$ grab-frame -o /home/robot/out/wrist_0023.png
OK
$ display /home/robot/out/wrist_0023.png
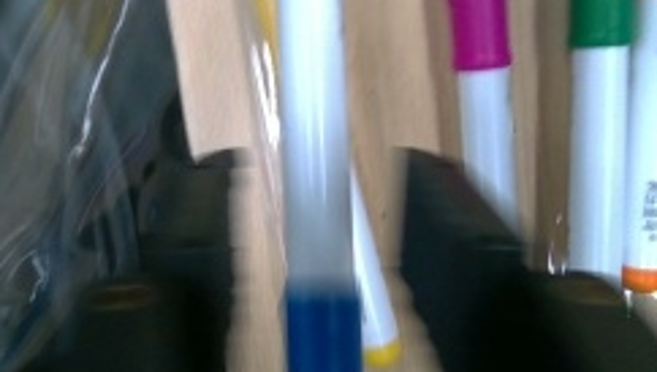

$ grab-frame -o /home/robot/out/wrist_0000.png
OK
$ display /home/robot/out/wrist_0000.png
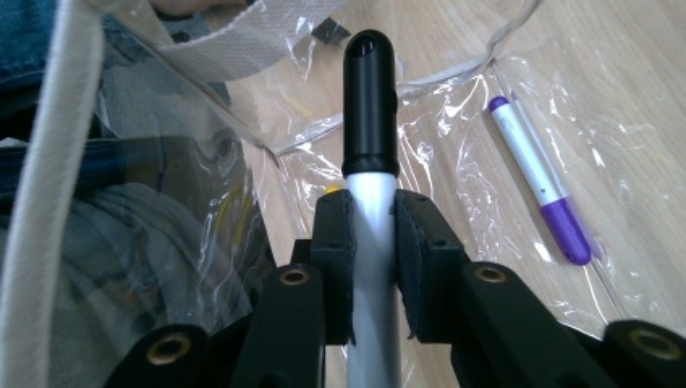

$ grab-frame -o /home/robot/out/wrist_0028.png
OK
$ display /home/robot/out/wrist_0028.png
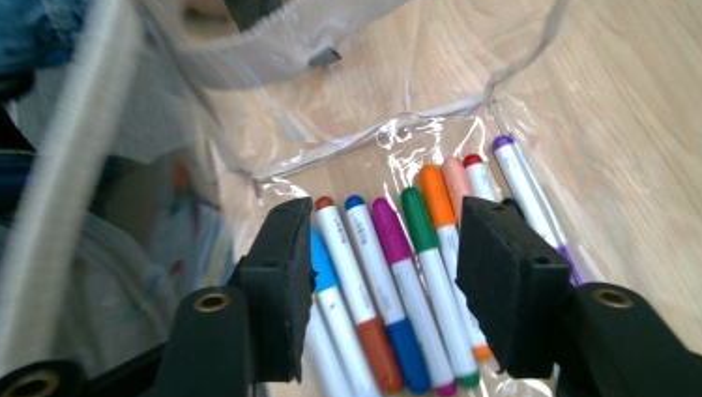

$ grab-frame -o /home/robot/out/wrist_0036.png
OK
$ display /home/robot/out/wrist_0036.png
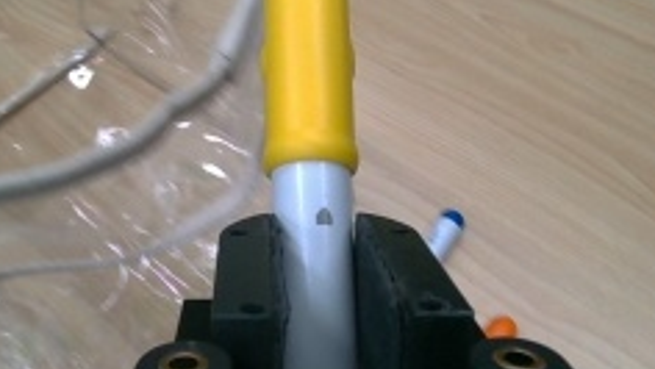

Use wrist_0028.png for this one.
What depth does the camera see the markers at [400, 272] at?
26.6cm
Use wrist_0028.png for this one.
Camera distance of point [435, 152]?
30.7cm
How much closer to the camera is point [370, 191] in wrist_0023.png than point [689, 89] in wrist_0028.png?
12.7cm
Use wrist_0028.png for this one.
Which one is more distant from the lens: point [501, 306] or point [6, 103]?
point [6, 103]
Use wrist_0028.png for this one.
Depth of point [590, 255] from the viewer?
28.6cm
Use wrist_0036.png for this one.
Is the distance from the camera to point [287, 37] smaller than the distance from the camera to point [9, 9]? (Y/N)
Y
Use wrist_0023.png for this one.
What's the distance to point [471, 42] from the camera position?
17.3cm
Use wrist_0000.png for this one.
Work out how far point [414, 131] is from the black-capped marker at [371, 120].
18.0cm
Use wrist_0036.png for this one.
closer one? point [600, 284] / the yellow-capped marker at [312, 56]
the yellow-capped marker at [312, 56]
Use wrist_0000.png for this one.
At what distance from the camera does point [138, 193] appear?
35.6cm
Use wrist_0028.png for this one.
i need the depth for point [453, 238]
27.3cm
